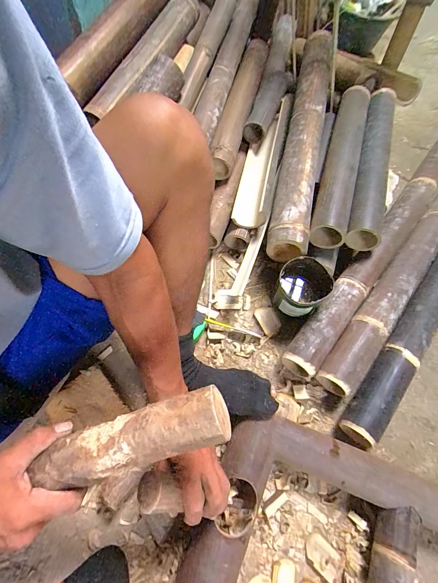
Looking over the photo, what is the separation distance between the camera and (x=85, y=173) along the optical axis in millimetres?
219

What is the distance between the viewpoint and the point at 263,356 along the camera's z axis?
2.012ft

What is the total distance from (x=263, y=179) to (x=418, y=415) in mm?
645

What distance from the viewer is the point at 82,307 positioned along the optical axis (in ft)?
1.257

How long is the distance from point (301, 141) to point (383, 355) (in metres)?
0.503

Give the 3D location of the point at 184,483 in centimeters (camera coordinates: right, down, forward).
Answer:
(-4.3, 23.7, 35.8)

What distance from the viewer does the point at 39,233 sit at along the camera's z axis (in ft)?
0.723

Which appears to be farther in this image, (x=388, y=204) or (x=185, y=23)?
(x=185, y=23)

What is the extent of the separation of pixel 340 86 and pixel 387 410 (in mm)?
846

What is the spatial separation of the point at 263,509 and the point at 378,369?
33.2cm

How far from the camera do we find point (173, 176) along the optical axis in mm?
326

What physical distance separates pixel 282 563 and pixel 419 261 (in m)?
0.614

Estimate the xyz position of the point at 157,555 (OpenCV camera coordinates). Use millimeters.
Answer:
(-100, 429, 473)

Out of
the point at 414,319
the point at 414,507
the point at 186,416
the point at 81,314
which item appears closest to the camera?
the point at 186,416

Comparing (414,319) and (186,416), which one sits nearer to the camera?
(186,416)

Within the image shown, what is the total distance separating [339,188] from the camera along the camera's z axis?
2.100 ft

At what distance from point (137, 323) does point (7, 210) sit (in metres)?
0.184

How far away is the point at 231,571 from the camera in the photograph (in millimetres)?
405

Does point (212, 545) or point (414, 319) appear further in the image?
point (414, 319)

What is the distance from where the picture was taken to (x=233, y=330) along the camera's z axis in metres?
0.627

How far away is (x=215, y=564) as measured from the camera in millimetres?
409

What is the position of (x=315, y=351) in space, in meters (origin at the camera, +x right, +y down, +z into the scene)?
(0.180, 0.113, 0.545)

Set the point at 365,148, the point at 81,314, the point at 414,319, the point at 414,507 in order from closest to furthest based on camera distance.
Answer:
1. the point at 81,314
2. the point at 414,507
3. the point at 414,319
4. the point at 365,148
